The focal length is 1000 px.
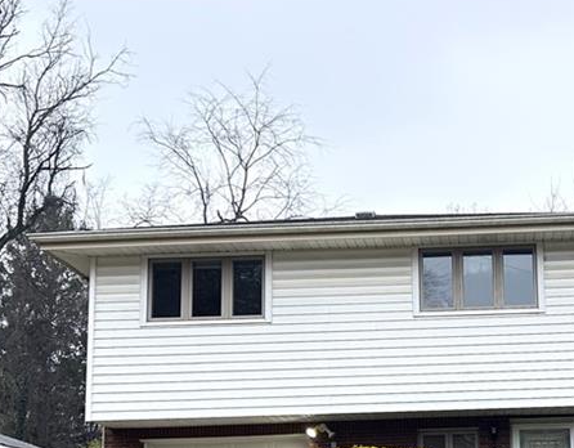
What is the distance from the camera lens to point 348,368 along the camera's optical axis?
46.1 ft

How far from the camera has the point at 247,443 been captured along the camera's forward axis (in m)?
14.9

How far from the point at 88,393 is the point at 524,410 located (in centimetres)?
619

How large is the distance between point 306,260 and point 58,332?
23.9 meters

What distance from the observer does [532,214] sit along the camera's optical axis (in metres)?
14.2

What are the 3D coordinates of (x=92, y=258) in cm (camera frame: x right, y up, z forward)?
(-281, -52, 1507)

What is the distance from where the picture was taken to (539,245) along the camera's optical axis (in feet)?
46.4

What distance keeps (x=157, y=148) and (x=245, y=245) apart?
22.0 metres

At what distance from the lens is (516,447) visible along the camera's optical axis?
1411cm

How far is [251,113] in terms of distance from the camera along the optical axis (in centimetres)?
3584

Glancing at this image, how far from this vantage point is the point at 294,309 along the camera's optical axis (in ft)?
47.3

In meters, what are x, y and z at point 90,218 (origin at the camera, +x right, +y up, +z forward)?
(-7.34, 0.15, 39.33)

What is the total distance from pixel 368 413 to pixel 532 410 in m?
2.30

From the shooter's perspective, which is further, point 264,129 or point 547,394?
point 264,129

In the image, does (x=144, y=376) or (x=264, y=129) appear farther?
(x=264, y=129)

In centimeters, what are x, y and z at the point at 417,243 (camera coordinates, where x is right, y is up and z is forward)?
(188, -28, 1438)

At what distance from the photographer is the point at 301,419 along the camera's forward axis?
1425cm

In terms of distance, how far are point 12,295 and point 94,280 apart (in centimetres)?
2339

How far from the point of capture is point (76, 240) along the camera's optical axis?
14.5 m

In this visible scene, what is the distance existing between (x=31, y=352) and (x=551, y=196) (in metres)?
18.7

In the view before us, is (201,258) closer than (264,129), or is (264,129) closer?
(201,258)
